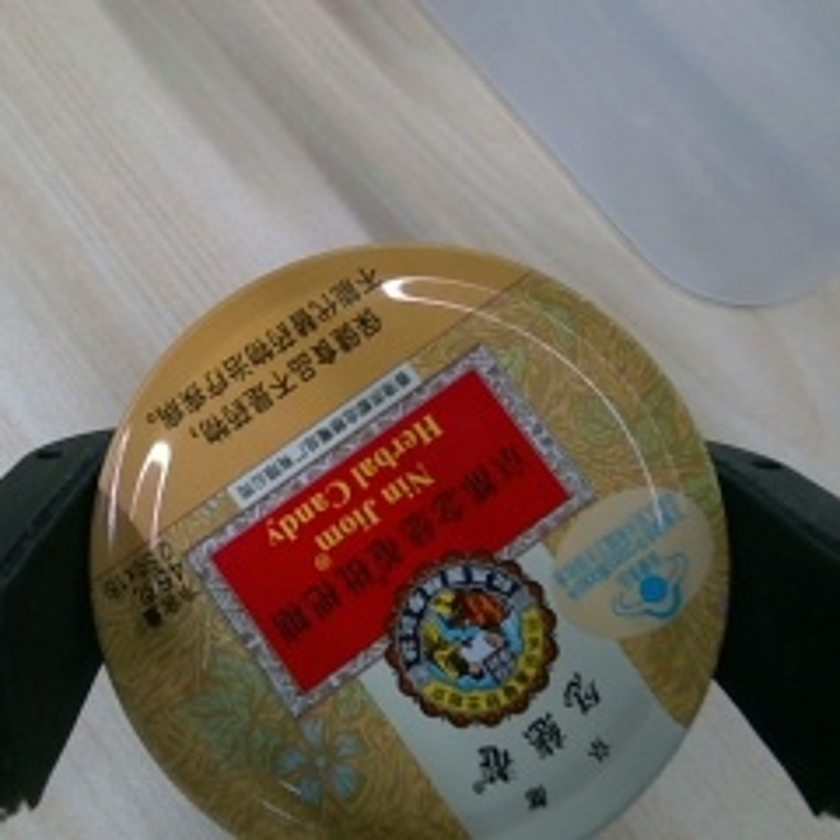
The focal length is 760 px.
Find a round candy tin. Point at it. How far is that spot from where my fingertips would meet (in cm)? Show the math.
Where the fingertips would meet: at (377, 463), depth: about 11.2 cm
Round candy tin: at (407, 537), depth: about 7.1 cm
Ahead = object depth - fingertip depth = 7.1 - 11.2 = -4.1 cm
Right of the fingertips: about 0.0 cm
Down from the fingertips: about 0.4 cm
Distance = sqrt(ahead^2 + right^2 + down^2) = sqrt((-4.1)^2 + 0.0^2 + 0.4^2) = 4.1 cm
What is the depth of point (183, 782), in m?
0.069
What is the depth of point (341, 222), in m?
0.170
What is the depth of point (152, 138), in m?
0.173
